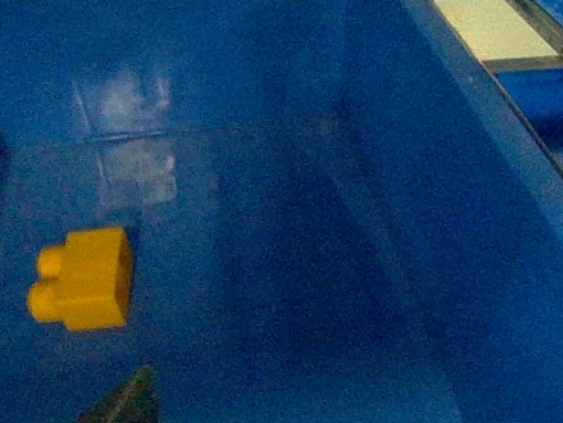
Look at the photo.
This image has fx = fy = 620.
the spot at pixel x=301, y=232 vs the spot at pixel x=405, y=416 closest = The spot at pixel x=405, y=416.
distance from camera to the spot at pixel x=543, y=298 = 244 mm.
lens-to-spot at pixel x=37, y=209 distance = 524 mm.
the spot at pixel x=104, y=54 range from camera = 540 mm.
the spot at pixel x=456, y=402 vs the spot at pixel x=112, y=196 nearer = The spot at pixel x=456, y=402.
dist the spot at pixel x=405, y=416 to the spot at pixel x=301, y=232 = 176 mm.
